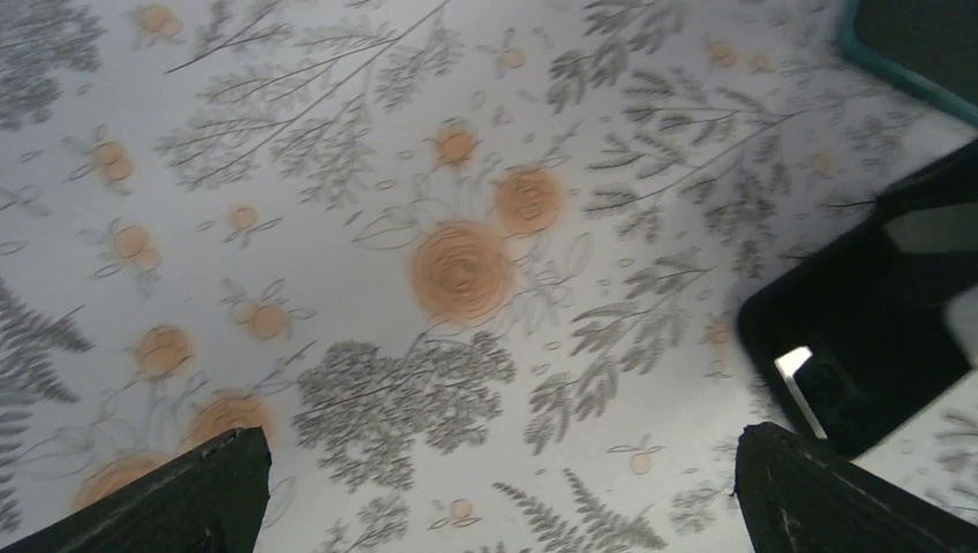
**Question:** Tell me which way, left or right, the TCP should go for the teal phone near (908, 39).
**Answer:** Right

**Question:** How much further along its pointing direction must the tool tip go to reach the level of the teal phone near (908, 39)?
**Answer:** 0.189 m

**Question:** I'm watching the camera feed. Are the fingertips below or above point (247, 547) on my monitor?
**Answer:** Above

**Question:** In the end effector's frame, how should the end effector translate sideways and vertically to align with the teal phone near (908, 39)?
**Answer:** Right 0.192 m; up 0.074 m

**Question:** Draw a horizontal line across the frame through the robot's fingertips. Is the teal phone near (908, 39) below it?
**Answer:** No

